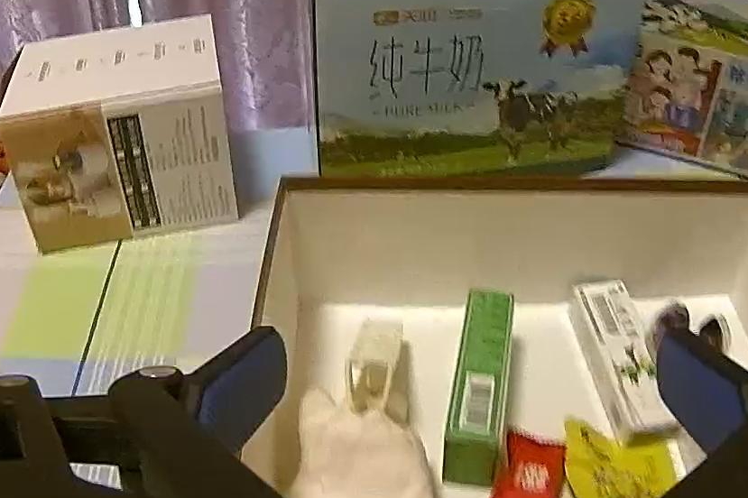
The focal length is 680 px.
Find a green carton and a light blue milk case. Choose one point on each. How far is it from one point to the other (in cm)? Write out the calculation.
Green carton: pixel (483, 384), depth ≈ 36.9 cm
Light blue milk case: pixel (472, 61), depth ≈ 52.8 cm
Offset across the image ≈ 20.8 cm
Depth offset = 52.8 − 36.9 = 15.9 cm
Total distance = √(offset across the image² + depth offset²) = √(20.8² + 15.9²) = 26.2 cm
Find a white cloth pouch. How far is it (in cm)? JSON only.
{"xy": [361, 456], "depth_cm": 32.9}
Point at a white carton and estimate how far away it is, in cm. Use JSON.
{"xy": [612, 348], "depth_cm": 43.4}
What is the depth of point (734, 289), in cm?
50.7
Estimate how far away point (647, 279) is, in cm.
49.3
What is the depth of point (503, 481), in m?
0.357
